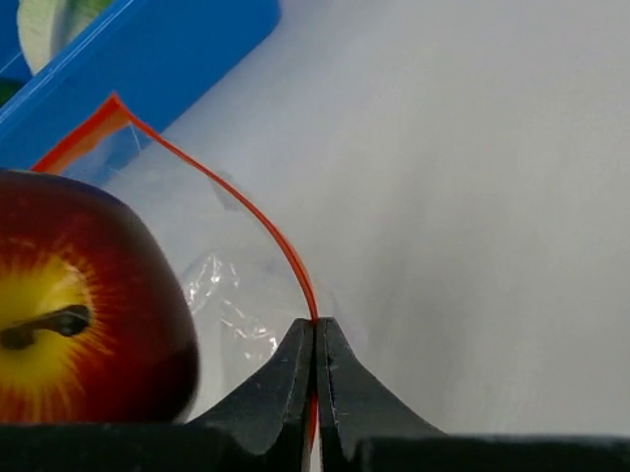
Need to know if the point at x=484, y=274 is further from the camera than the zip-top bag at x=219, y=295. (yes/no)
no

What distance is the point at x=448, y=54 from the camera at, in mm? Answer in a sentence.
The distance from the camera to the point at x=448, y=54 is 391 mm.

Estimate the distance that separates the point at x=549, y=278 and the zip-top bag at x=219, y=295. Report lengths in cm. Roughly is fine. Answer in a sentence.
The distance of the point at x=549, y=278 from the zip-top bag at x=219, y=295 is about 23 cm.

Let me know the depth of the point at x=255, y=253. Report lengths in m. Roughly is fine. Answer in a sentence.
From the lens, the point at x=255, y=253 is about 0.39 m away.

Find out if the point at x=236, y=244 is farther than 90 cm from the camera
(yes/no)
no

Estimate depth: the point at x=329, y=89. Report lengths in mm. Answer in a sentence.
From the lens, the point at x=329, y=89 is about 422 mm away.

